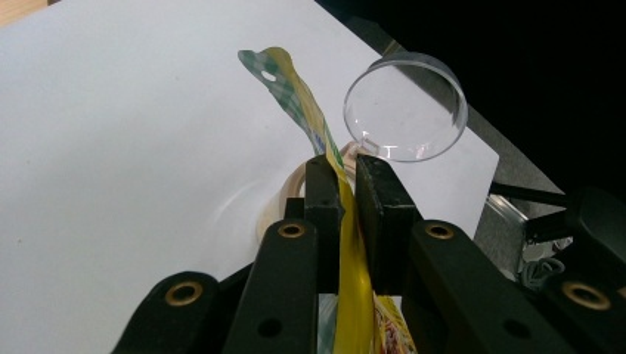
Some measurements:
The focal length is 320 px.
[INFO] distance camera to pixel column 223, row 24: 0.373 meters.
[INFO] sensor-to-pixel column 59, row 83 distance: 0.281 meters.
[INFO] d(pixel column 223, row 24, pixel column 86, row 188): 0.234 meters.
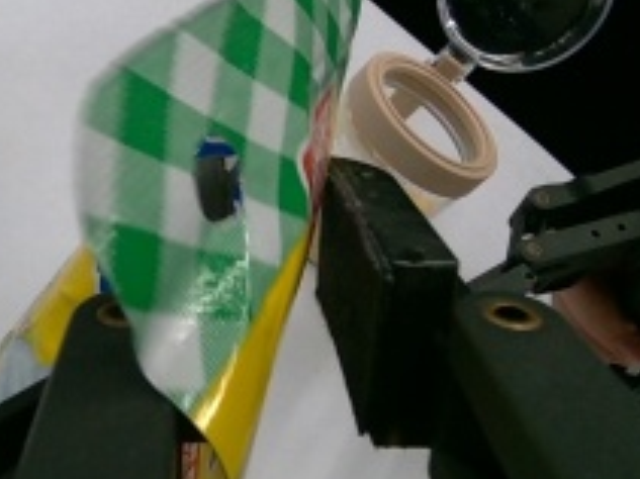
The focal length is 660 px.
[INFO] distance camera to pixel column 362, row 450: 0.311 meters.
[INFO] sensor-to-pixel column 374, row 216 distance: 0.090 meters.
[INFO] d(pixel column 520, row 328, pixel column 514, row 59): 0.306 meters.
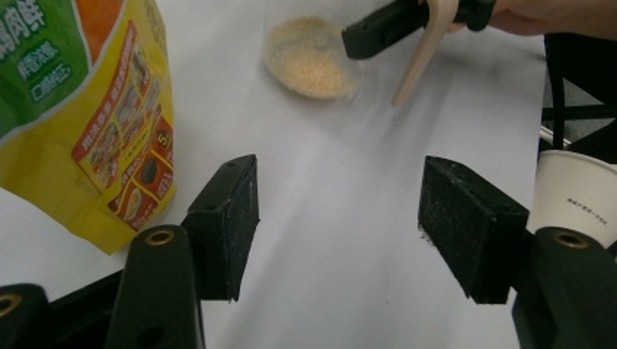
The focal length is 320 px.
[INFO] distance camera to the paper cup at pixel column 572, row 195: 0.244 meters.
[INFO] sensor-to-pixel column 501, row 131 distance: 0.265 meters.
[INFO] d(the paper cup at pixel column 572, row 195, pixel column 198, row 186): 0.276 meters.
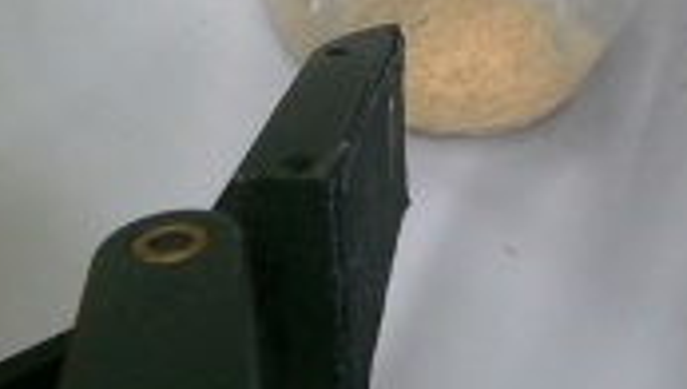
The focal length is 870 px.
[INFO] distance camera to pixel column 605, row 61: 0.192 meters.
[INFO] sensor-to-pixel column 573, row 37 distance: 0.148 meters.
[INFO] d(pixel column 478, row 295, pixel column 351, row 339): 0.093 meters.
